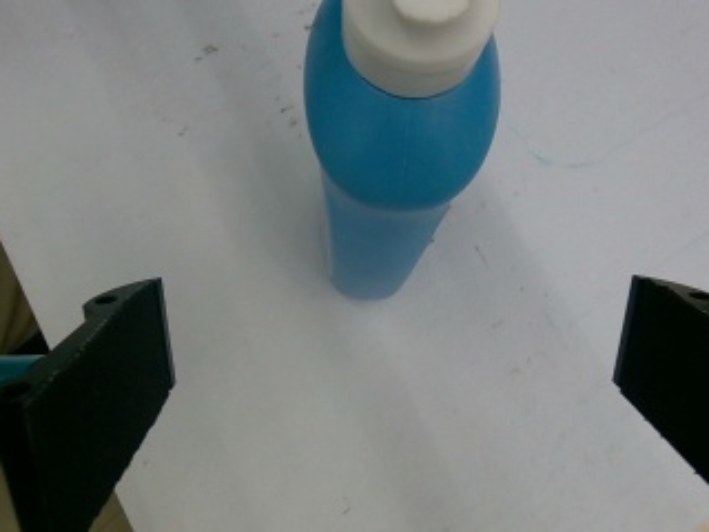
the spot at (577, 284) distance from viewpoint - 277 millimetres.
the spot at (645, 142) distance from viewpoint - 300 millimetres.
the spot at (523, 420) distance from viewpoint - 258 millimetres.
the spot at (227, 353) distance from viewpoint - 259 millimetres.
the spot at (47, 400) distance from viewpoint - 61 millimetres.
